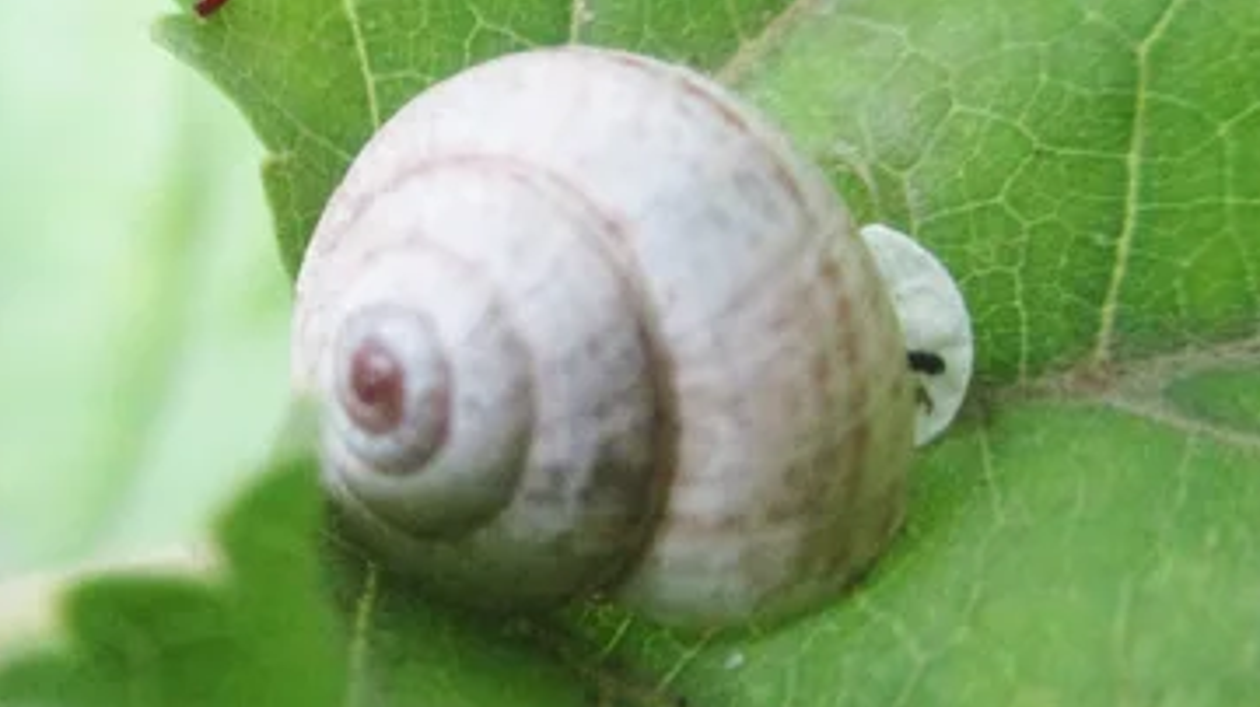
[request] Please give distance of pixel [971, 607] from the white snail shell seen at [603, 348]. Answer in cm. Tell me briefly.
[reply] 1.0 cm
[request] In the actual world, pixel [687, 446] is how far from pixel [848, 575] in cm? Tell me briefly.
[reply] Around 0.5 cm.
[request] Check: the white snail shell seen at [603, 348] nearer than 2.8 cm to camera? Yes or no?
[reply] no
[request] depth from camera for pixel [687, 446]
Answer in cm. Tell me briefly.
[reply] It's roughly 6.5 cm from the lens.
